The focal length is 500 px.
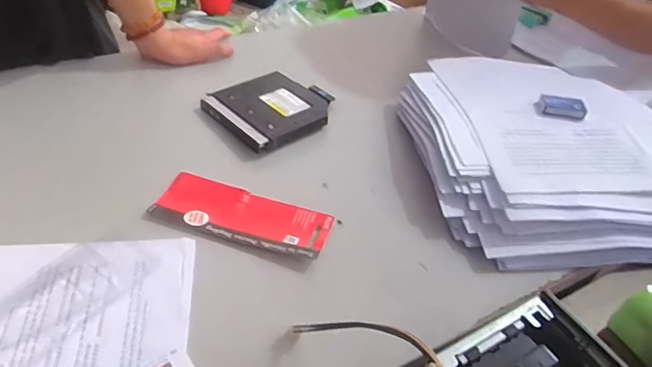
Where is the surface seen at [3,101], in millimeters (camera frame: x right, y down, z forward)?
(-405, -103, 630)

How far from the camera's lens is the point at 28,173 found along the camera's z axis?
0.58 m

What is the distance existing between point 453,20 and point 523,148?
42.9 cm

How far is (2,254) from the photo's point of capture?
18.47 inches

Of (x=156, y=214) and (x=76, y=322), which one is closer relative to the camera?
(x=76, y=322)

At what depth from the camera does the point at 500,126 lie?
0.61 meters

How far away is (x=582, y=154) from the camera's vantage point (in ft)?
1.94

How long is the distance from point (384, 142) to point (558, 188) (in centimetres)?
21.3

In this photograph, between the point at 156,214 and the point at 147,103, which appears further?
the point at 147,103

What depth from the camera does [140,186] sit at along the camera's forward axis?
1.906 ft

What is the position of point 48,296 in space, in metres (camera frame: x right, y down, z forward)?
(-0.241, 0.098, 0.435)

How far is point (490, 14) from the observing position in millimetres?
839

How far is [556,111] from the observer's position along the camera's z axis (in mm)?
647

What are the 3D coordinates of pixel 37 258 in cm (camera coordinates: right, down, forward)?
(-26.7, 7.0, 46.4)

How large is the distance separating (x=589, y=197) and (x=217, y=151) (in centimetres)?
43.2

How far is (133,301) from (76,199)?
19.1cm

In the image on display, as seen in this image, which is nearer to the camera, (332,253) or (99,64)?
(332,253)

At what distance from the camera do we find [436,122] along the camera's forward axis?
1.983 ft

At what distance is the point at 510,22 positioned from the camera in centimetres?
83.3

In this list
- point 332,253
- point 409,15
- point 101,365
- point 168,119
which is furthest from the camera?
point 409,15

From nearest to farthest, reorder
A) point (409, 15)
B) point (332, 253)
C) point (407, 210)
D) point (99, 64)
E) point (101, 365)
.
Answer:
1. point (101, 365)
2. point (332, 253)
3. point (407, 210)
4. point (99, 64)
5. point (409, 15)

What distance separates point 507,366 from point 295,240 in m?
0.24

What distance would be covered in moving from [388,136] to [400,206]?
0.405ft
